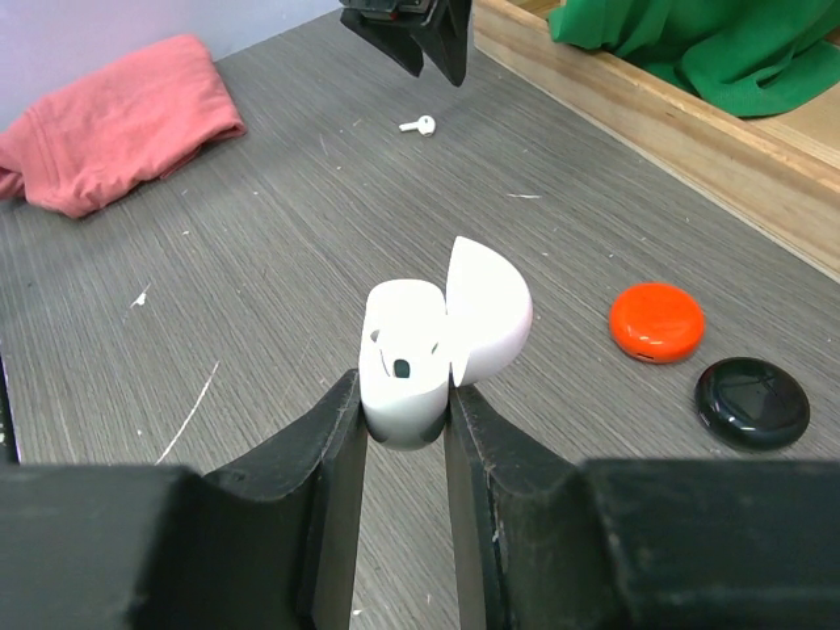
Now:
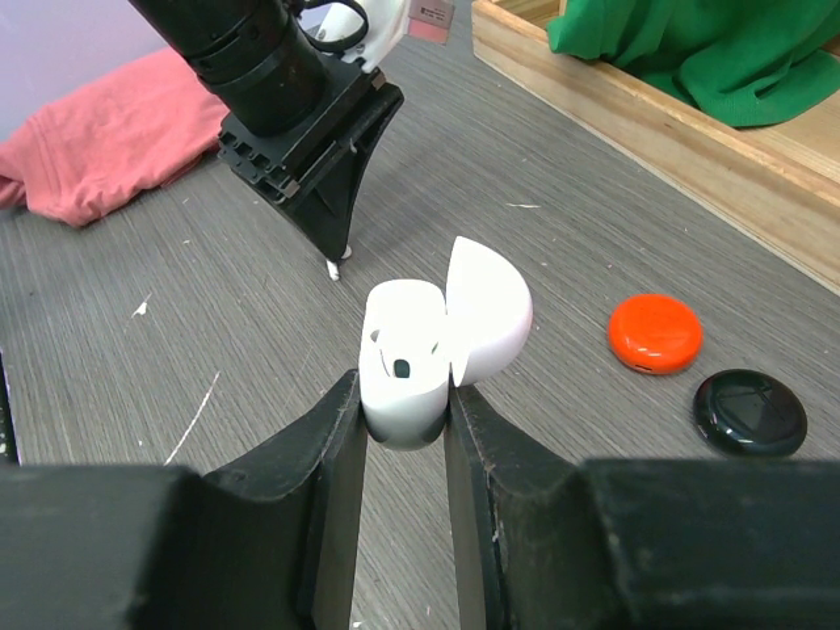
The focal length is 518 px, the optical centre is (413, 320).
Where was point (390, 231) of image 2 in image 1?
[390, 222]
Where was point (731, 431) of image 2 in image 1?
[734, 419]
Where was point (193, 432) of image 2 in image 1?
[192, 421]
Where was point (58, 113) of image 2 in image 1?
[57, 104]
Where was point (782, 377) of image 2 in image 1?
[785, 365]
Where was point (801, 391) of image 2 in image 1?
[804, 380]
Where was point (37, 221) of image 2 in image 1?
[35, 212]
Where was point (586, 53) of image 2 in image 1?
[587, 42]
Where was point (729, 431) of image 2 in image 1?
[731, 419]
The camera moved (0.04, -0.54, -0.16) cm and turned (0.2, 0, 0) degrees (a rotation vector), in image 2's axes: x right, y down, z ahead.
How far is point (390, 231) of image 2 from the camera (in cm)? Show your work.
Same point in image 1: (390, 222)
Lens distortion: small
With the camera's turn undone = (390, 222) rotated by (-0.2, 0, 0) degrees = (390, 224)
Parallax in y = 224 − 231 = -7 px, too small to triangulate
Estimated depth ≈ 38.8 cm
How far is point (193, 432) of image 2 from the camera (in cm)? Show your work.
Same point in image 1: (192, 421)
Lens distortion: small
With the camera's turn undone = (192, 421) rotated by (-0.2, 0, 0) degrees = (192, 423)
Parallax in y = 423 − 432 = -9 px, too small to triangulate
Estimated depth ≈ 30.6 cm
